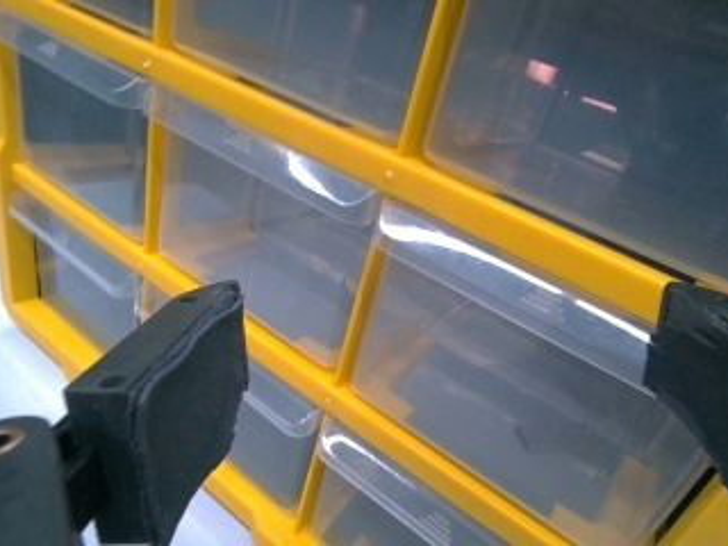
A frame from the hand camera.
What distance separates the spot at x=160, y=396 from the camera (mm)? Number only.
69
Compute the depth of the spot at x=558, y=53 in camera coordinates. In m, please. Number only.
0.122
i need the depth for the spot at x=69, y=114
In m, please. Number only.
0.258
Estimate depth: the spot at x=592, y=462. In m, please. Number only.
0.142
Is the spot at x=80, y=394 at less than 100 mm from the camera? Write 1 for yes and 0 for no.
1
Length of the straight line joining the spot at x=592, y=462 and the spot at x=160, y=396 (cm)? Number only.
12.8
